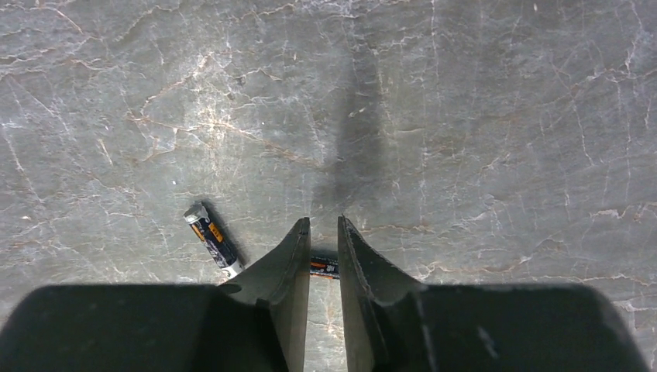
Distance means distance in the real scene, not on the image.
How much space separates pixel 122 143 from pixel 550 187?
195 mm

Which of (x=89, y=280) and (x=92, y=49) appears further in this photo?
(x=89, y=280)

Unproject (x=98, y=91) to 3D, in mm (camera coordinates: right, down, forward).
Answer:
(-94, -39, 137)

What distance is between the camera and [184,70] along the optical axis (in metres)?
0.13

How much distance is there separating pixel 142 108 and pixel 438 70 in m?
0.12

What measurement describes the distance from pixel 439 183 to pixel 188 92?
0.12 metres

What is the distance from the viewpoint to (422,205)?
159 millimetres

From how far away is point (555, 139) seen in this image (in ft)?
0.47

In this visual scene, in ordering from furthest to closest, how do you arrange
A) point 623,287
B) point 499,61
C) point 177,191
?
1. point 623,287
2. point 177,191
3. point 499,61

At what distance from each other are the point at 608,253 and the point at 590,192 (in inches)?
1.61

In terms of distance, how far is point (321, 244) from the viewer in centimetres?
16.9

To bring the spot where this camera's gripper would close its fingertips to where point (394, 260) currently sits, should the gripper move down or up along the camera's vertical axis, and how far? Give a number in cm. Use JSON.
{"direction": "down", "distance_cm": 2.1}

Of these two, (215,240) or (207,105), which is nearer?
(207,105)

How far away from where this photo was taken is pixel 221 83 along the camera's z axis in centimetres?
13.5

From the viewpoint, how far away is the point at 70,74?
0.13 metres

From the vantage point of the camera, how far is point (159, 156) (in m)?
0.15

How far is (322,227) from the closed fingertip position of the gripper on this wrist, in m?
0.02

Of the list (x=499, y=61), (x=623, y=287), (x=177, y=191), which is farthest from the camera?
(x=623, y=287)

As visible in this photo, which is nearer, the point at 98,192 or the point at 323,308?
the point at 98,192

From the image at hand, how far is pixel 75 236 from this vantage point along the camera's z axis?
16.9 cm

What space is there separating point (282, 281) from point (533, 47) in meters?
0.13

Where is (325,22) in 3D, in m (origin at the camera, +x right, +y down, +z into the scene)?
(0.000, -0.062, 0.125)

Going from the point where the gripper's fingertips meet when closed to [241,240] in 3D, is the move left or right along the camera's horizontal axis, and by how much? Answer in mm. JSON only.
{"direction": "left", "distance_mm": 42}

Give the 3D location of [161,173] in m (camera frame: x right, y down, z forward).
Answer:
(-0.076, -0.006, 0.153)

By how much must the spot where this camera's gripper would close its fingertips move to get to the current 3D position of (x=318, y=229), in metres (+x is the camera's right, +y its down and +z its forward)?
(-0.003, 0.004, 0.016)

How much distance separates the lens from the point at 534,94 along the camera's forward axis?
13.6cm

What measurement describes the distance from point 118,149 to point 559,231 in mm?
212
